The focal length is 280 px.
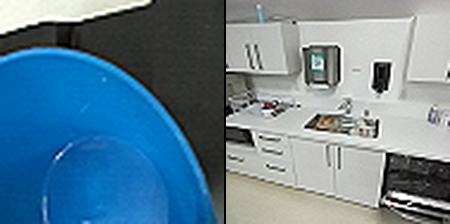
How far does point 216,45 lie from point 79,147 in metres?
0.303

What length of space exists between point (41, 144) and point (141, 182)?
0.227ft

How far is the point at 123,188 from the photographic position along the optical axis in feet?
0.561

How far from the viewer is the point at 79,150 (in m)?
0.191

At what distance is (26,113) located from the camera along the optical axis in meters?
0.175

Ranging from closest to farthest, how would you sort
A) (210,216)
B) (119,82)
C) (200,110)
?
(210,216)
(119,82)
(200,110)

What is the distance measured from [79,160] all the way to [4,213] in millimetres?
55

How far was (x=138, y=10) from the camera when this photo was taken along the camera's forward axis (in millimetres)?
533

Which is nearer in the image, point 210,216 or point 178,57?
point 210,216

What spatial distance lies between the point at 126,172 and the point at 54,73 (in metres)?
0.071

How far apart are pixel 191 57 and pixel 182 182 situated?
32.8 cm

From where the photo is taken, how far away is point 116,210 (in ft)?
0.562

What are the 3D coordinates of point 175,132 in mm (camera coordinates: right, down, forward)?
(26, 8, 111)

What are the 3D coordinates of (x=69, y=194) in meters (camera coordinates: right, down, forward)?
(-0.026, 0.054, 0.187)

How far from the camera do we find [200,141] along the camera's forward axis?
39.0 centimetres

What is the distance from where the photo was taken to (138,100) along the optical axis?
0.433 feet

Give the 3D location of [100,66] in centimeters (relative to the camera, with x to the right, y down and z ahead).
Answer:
(-0.4, -2.1, 13.2)

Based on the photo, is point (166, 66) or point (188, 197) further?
point (166, 66)

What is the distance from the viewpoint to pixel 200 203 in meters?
0.103

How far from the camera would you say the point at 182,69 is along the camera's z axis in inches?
16.57

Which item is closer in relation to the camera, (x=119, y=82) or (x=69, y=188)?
(x=119, y=82)

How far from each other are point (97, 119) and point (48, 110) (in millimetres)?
30

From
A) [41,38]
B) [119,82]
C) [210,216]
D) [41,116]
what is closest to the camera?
[210,216]
